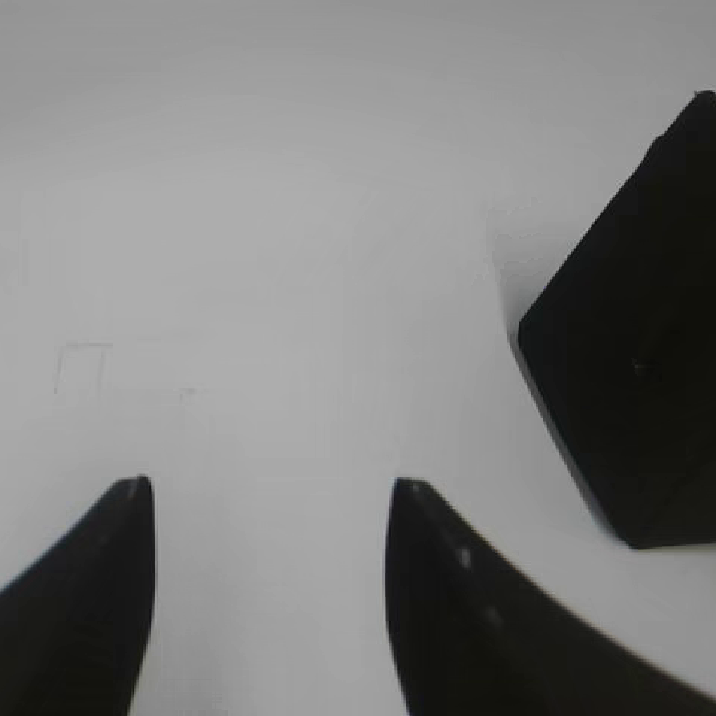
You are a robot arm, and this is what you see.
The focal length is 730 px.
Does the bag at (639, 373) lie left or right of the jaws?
Right, as far as I can tell.
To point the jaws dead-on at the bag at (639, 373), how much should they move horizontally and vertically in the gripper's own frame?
It's 15.6 centimetres right and 5.1 centimetres down in the gripper's frame.
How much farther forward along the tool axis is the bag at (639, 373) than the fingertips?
18.6 centimetres forward.
